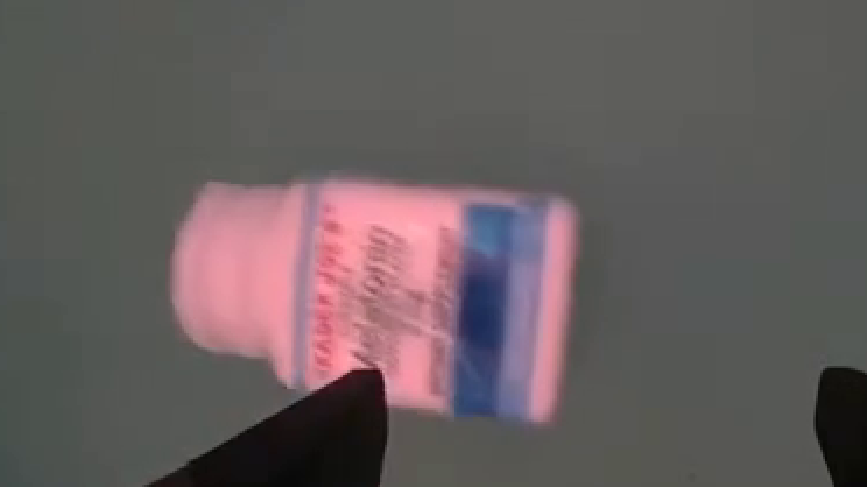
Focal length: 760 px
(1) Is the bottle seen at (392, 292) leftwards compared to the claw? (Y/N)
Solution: Y
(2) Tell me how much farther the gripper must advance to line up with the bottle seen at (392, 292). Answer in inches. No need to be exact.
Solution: 2in
